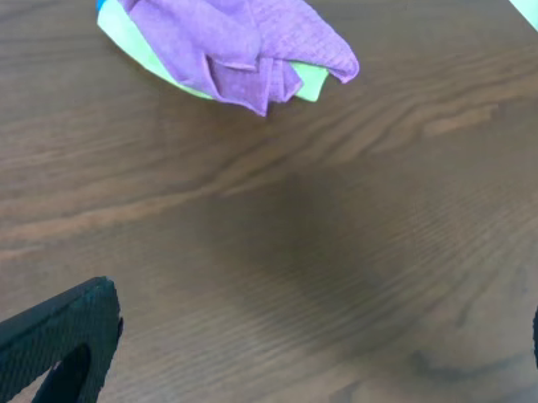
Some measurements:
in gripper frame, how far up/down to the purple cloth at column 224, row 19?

You'd move 30 millimetres up.

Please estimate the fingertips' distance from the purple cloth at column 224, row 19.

The purple cloth at column 224, row 19 is 330 millimetres away.

